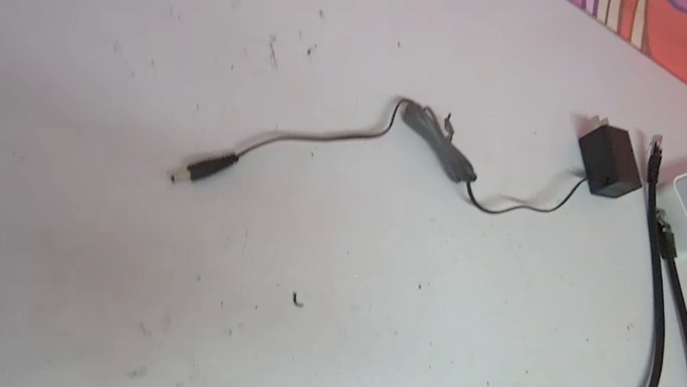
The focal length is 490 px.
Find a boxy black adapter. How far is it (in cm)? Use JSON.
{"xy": [605, 145], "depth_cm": 40.3}
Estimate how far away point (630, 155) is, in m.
0.409
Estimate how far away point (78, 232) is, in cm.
21.7
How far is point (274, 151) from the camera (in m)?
0.277
